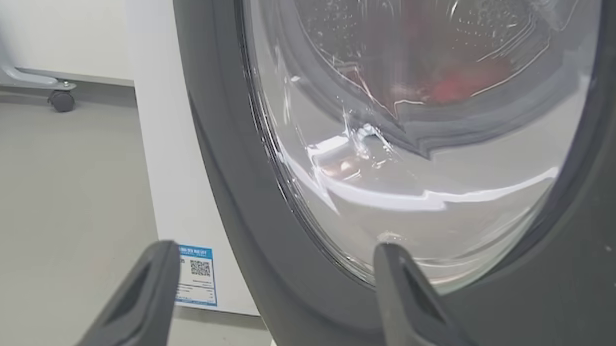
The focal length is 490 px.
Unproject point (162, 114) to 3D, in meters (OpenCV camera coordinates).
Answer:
(-0.149, -0.059, 0.497)

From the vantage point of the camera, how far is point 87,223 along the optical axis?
0.818 metres

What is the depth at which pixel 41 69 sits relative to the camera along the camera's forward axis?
3.901 feet

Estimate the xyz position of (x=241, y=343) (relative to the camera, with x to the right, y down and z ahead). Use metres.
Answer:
(-0.088, 0.228, 0.626)

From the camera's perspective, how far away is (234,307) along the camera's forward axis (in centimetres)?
62.9

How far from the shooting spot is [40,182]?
0.918m

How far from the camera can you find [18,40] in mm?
1157

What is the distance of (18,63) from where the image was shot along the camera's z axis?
3.904 feet

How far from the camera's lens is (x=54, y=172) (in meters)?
0.952

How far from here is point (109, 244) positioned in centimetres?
77.6

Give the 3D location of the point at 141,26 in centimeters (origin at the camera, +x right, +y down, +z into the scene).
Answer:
(-15.5, -13.5, 45.4)

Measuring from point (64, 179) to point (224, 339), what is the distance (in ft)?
1.696

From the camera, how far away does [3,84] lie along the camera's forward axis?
3.888 feet
